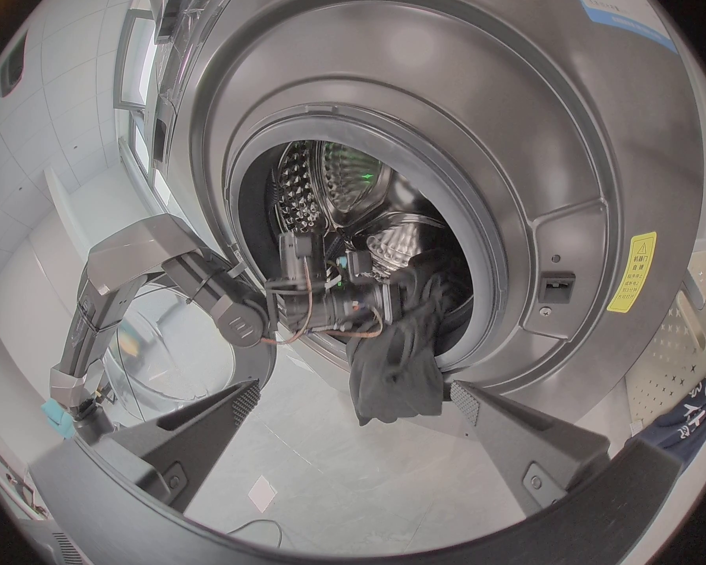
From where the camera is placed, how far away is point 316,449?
0.484 metres

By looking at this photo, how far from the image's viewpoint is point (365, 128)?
0.092m

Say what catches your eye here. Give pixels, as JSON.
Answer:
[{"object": "basket", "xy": [671, 347]}]

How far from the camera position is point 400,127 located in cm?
8.6

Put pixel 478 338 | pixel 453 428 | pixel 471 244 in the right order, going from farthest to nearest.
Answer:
1. pixel 453 428
2. pixel 478 338
3. pixel 471 244

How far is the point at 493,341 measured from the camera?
0.148 metres

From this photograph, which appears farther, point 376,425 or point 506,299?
point 376,425

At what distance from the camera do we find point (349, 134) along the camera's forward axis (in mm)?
98

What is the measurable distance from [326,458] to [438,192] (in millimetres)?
650

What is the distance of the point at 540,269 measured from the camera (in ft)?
0.312

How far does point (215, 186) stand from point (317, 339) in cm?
29.3

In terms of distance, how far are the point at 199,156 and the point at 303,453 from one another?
0.718 meters

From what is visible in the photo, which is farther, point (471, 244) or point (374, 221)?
point (374, 221)

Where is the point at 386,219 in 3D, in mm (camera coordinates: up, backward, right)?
(150, -469, 80)

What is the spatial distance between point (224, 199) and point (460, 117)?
260 millimetres

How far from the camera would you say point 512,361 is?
150mm

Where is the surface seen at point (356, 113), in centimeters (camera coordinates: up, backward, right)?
(9.0, -9.0, 0.2)

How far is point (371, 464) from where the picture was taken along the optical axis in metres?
0.407
